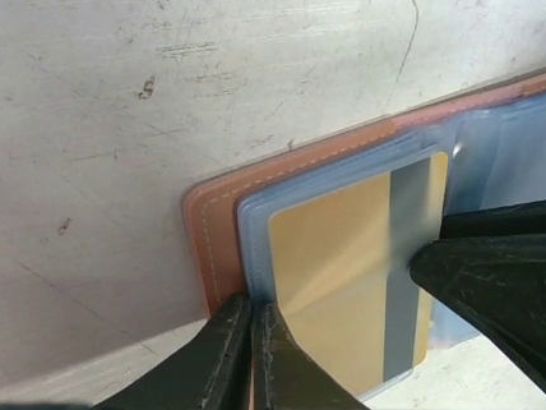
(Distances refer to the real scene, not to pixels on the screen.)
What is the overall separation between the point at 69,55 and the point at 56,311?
59mm

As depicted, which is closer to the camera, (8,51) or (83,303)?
(8,51)

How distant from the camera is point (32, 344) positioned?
0.127 meters

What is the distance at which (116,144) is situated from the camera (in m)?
0.113

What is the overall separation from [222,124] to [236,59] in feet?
0.047

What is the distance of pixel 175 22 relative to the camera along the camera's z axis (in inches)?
4.19

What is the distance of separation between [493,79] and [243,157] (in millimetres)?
78

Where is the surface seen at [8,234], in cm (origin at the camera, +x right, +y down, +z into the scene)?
(-5.4, 0.6, 11.1)

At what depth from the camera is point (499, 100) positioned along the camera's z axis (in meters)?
0.157

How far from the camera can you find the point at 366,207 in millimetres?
148

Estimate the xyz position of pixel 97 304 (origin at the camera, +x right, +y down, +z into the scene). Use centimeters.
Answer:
(-4.2, 2.4, 13.0)

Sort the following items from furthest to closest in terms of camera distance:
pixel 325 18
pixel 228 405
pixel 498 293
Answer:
1. pixel 498 293
2. pixel 325 18
3. pixel 228 405

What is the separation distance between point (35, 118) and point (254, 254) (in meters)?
0.060

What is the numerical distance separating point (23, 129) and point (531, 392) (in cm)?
30.5

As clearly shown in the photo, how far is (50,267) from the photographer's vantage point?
0.392 feet

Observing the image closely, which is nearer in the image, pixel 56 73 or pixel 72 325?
pixel 56 73

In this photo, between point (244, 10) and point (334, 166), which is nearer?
point (244, 10)

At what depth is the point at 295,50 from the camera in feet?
0.401

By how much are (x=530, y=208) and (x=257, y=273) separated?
8.1cm

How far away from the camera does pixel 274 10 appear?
0.115 metres

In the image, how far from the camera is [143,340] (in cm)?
14.3

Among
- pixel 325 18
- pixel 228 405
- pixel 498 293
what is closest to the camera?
pixel 228 405

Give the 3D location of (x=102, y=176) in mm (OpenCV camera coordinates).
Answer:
(-35, -6, 115)
